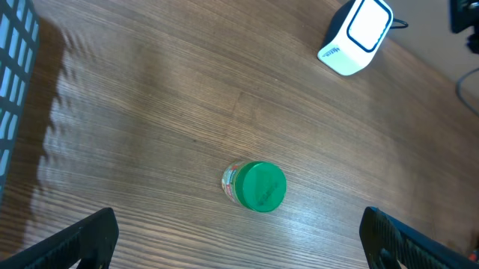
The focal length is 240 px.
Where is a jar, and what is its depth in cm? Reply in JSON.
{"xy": [253, 180], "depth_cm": 30.9}
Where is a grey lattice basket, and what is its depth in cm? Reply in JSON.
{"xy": [19, 17], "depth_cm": 22.1}
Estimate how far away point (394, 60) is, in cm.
56.6
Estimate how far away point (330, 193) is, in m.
0.460
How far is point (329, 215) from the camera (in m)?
0.455
